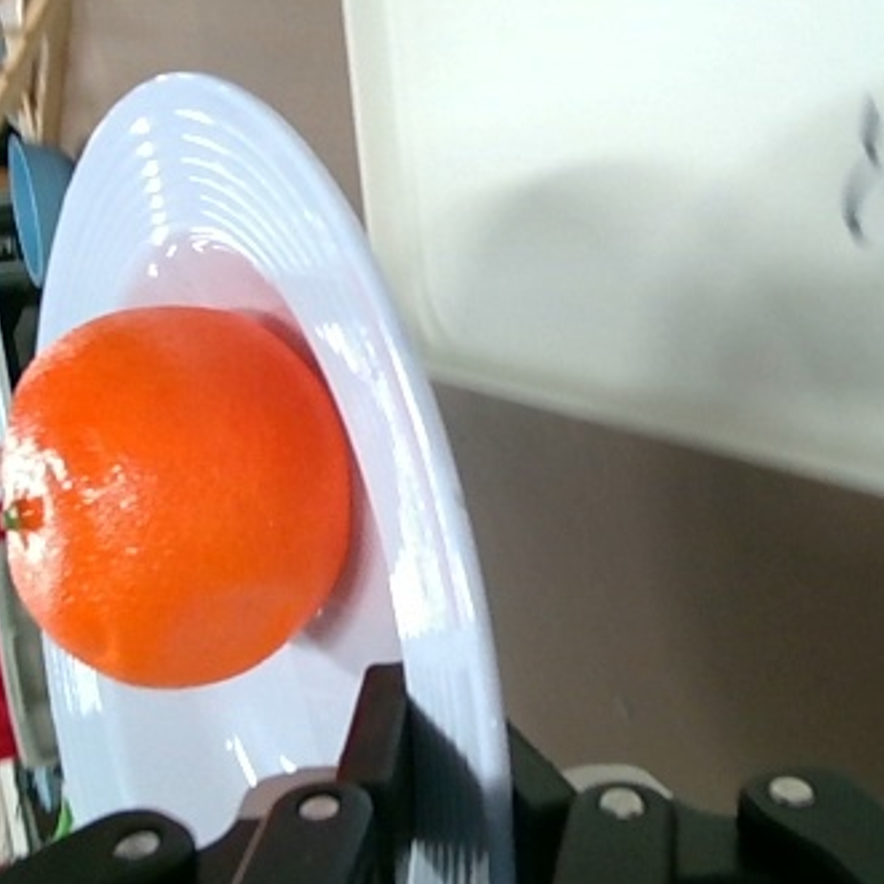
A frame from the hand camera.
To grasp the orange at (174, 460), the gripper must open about 6.3 centimeters.
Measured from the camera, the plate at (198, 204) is 19.3 centimeters away.
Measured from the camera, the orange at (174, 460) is 18.0 centimeters away.
